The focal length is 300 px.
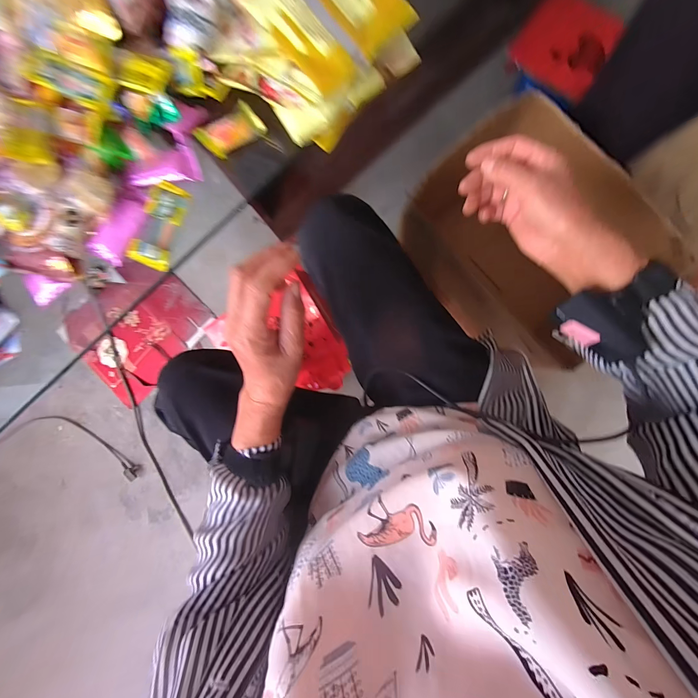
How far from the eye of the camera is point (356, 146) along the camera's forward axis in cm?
69.0

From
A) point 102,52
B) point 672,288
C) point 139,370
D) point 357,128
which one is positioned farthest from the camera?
point 139,370

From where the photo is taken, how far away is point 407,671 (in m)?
0.161

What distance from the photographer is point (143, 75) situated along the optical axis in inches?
12.38

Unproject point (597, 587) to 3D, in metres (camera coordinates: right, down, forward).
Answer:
(0.125, 0.120, 0.149)

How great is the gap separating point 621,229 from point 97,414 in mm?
1377

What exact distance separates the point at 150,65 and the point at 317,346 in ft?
1.560

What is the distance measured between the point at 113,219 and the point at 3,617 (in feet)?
5.044

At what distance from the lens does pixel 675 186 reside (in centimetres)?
42.3

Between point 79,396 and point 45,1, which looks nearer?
point 45,1

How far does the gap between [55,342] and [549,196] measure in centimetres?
129.9

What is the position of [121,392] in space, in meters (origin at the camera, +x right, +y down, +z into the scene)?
(-0.692, 0.132, 0.902)

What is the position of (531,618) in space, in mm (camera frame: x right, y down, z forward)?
(80, 119, 131)

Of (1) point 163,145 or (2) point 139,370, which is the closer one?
(1) point 163,145

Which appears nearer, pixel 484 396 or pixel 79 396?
pixel 484 396

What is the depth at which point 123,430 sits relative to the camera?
0.891 meters

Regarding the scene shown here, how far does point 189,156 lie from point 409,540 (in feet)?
1.479

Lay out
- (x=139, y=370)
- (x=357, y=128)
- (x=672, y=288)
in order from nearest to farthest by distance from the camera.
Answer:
(x=672, y=288), (x=357, y=128), (x=139, y=370)

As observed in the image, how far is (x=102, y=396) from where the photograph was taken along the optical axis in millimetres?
924

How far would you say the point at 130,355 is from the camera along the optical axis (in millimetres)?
878

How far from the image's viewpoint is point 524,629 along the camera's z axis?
0.130m

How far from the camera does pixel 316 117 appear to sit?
12.34 inches

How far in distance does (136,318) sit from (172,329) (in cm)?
11.8
